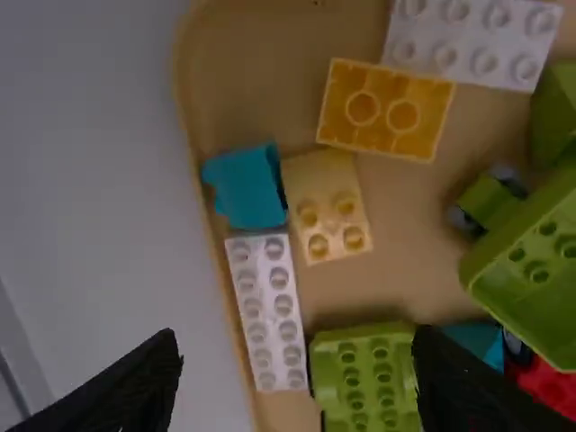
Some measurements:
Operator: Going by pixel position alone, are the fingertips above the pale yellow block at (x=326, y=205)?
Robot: no
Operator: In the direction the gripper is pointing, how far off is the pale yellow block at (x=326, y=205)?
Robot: 7.3 centimeters
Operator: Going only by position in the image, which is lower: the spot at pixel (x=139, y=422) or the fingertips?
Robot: the spot at pixel (x=139, y=422)
